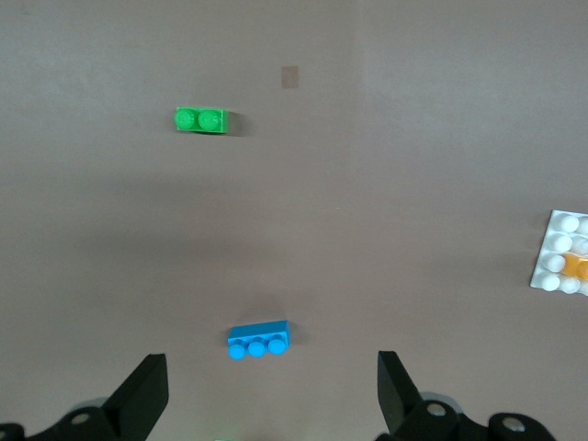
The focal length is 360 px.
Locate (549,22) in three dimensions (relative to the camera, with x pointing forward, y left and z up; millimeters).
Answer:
(476, -340, 272)

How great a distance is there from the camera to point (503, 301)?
57.8 centimetres

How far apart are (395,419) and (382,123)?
1.474ft

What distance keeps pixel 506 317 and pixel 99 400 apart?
727mm

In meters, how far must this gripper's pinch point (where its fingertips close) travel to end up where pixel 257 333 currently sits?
0.42

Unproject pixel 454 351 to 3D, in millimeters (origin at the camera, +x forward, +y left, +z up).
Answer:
(602, -268, -216)

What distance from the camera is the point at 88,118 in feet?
1.71

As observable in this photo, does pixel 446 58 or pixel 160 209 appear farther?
pixel 160 209

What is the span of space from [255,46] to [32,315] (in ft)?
1.89

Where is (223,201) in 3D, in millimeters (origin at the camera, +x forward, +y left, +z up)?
(548, 112, 35)

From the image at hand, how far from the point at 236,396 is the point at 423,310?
0.36 m

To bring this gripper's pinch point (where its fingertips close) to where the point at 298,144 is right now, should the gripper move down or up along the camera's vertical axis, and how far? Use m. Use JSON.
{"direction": "up", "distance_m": 0.180}

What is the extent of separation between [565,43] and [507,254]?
0.31 meters

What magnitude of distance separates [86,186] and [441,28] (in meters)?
0.57

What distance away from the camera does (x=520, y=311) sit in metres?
0.58

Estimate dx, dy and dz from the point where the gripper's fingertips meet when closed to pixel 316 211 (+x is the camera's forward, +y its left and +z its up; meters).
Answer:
(0.384, -0.040, 0.082)

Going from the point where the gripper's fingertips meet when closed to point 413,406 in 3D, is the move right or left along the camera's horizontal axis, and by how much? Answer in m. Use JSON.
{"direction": "right", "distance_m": 0.048}

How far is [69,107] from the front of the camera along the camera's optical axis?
0.52m

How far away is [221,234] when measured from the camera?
56.1 centimetres

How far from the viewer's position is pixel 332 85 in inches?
19.78

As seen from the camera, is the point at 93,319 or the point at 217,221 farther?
the point at 93,319

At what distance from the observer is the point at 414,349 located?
60.3 centimetres

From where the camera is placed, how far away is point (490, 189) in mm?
534

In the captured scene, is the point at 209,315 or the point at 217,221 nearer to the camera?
the point at 217,221

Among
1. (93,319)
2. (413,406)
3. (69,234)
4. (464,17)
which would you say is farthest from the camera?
(93,319)

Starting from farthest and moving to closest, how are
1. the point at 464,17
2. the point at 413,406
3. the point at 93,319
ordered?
the point at 93,319
the point at 464,17
the point at 413,406

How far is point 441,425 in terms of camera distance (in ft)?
0.32
